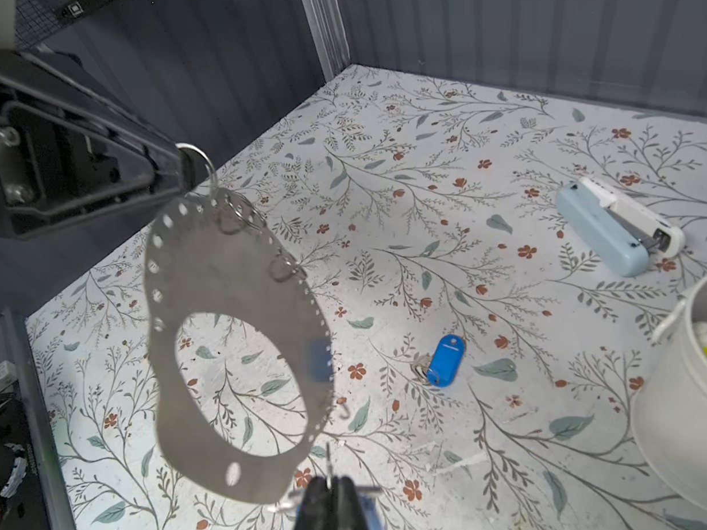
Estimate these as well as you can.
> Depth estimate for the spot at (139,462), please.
0.356 m
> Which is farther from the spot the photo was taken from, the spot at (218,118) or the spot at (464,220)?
the spot at (218,118)
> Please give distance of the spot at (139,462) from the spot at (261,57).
0.657 m
